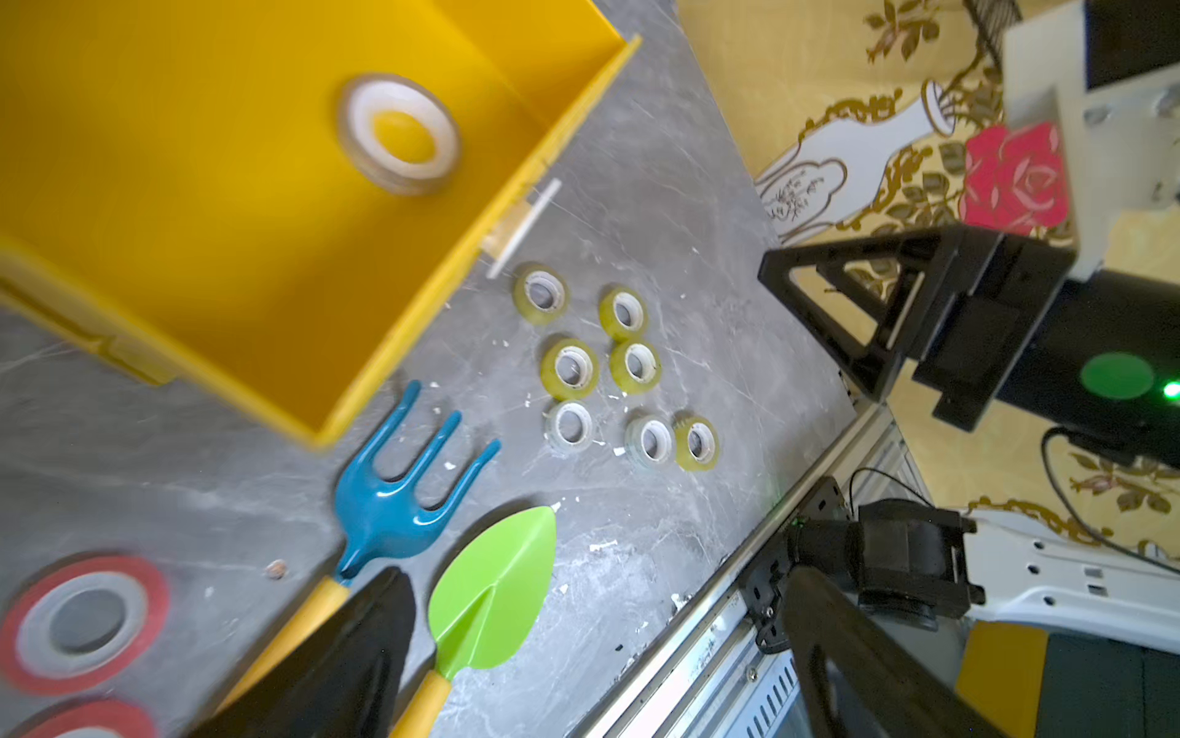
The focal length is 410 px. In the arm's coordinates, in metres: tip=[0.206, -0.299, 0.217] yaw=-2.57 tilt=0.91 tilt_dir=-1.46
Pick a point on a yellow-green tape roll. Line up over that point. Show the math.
Yellow-green tape roll: at (567, 365)
Going straight down, the gripper lands at: (432, 532)
Error right in the picture ≈ 0.103 m
Error up in the picture ≈ 0.127 m
Picture right, in the arm's axes = (cos(yaw), sin(yaw)) = (cos(-2.57), sin(-2.57)) = (-0.841, -0.541)
Picture up, in the arm's axes = (-sin(yaw), cos(yaw)) = (0.541, -0.841)
Move = error right × picture right + error up × picture up = 0.103 × (-0.841, -0.541) + 0.127 × (0.541, -0.841) = (-0.018, -0.163) m
Target = tip + move = (0.206, -0.299) + (-0.018, -0.163) = (0.188, -0.462) m
Length of the move = √((-0.018)² + (-0.163)²) = 0.164 m
Lined up before moving (within 0.02 m)? 0.164 ≥ 0.02, so no
